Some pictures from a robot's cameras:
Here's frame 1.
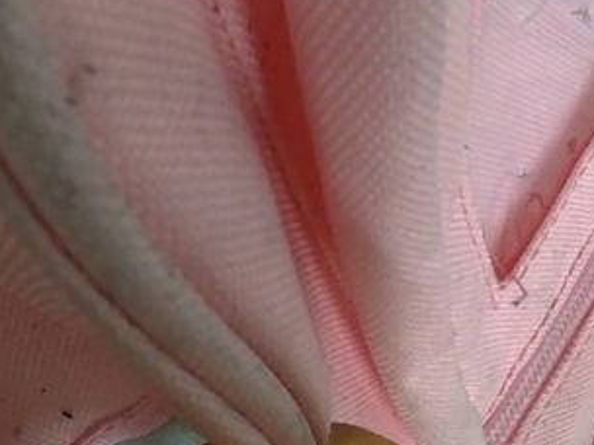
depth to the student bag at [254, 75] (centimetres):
7.7
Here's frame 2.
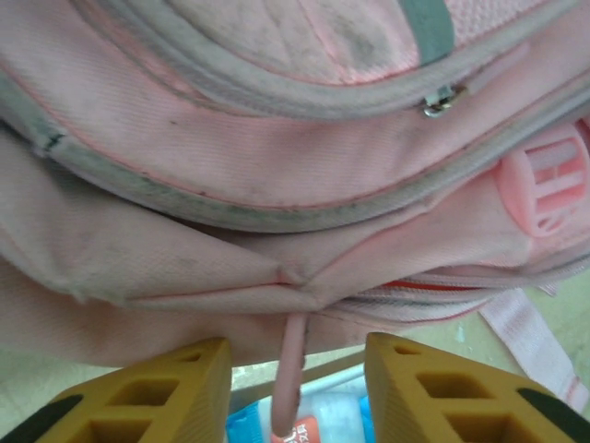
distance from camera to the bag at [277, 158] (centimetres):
7.6
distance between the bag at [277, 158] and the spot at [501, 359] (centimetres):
16.2
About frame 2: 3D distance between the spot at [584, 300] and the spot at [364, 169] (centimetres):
17.9
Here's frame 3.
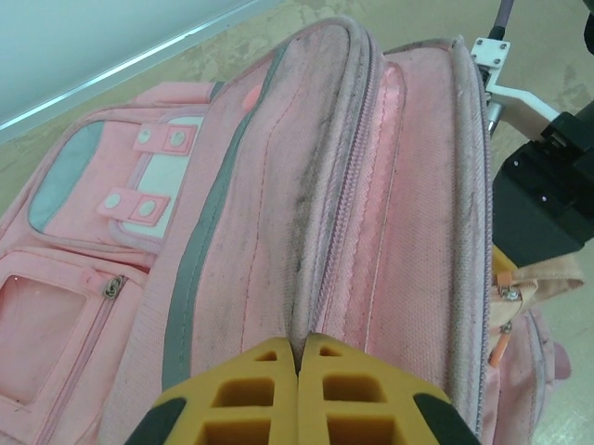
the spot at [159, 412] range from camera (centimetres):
6.0
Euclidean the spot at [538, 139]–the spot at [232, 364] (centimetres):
22.3
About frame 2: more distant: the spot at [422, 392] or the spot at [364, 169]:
spot at [364, 169]
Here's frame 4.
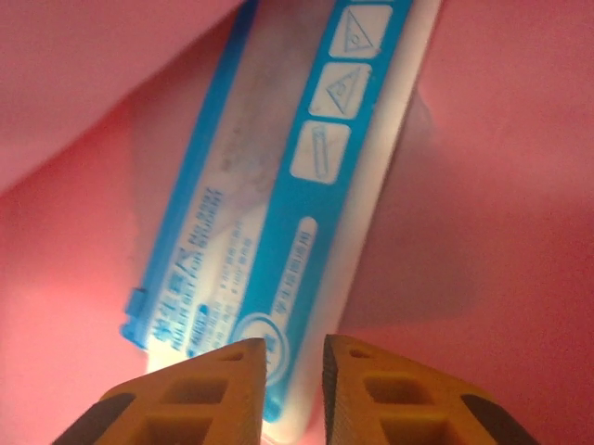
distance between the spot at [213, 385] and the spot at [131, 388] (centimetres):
1.5
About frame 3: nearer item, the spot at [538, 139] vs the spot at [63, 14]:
spot at [538, 139]
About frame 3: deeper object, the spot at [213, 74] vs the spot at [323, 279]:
spot at [213, 74]
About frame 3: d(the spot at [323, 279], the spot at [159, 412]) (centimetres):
5.3
